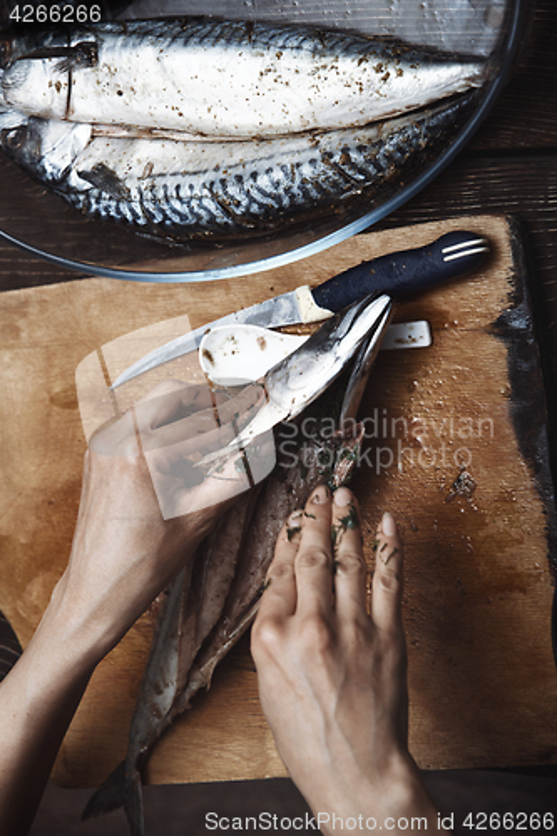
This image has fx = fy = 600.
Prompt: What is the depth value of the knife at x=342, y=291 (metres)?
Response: 0.346

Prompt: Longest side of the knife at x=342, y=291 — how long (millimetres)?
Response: 225

